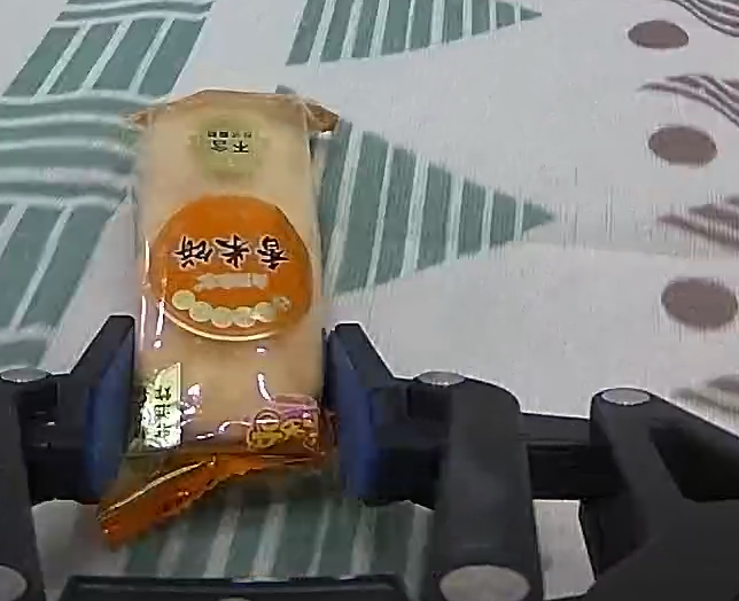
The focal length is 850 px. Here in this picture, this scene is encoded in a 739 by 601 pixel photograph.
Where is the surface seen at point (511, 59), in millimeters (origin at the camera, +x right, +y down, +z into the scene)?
(40, -65, 229)

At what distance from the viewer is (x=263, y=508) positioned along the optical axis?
14.3 cm

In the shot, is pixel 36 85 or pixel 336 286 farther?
pixel 36 85

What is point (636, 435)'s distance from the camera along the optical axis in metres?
0.090

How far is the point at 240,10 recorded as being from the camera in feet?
0.806

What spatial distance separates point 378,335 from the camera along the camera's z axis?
0.174 metres

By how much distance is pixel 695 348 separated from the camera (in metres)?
0.173

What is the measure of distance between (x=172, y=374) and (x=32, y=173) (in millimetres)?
102

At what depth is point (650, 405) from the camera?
9.7cm

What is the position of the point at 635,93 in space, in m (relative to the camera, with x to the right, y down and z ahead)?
(0.073, -0.053, 0.220)

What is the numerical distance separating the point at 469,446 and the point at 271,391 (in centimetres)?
4.8

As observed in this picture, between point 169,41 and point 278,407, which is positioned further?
point 169,41

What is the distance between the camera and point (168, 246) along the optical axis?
14.0 centimetres

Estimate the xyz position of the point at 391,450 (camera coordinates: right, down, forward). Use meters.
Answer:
(0.003, 0.017, 0.098)

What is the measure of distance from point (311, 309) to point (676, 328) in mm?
84

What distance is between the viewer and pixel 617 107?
0.217 metres

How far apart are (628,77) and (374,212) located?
0.087 metres

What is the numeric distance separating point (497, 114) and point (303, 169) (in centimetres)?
7.8

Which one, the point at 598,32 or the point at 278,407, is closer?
the point at 278,407

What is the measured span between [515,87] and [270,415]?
0.431 feet

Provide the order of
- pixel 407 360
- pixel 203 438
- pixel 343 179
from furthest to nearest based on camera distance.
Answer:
pixel 343 179
pixel 407 360
pixel 203 438

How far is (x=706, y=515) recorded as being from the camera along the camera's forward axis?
71 mm

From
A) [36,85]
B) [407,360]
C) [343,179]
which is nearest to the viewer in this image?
[407,360]
